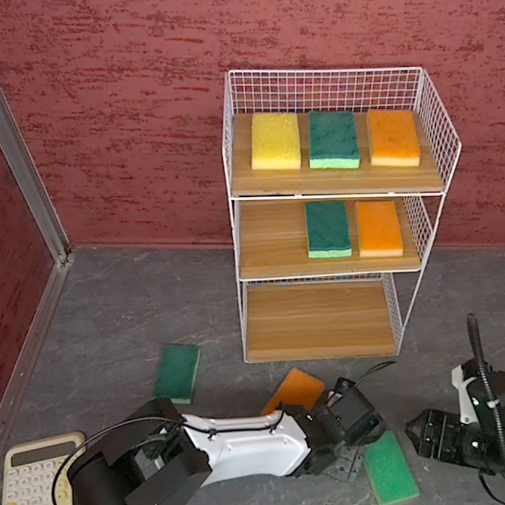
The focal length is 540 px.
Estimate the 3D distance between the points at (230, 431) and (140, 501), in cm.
11.1
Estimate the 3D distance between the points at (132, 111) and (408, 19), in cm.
51.7
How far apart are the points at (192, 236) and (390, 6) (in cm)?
64.5
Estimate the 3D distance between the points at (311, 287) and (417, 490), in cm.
46.8
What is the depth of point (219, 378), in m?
1.03
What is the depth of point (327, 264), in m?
0.87
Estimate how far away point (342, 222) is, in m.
0.91
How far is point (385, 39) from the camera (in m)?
0.89
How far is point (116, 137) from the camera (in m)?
1.05
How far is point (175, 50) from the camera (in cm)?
90.7
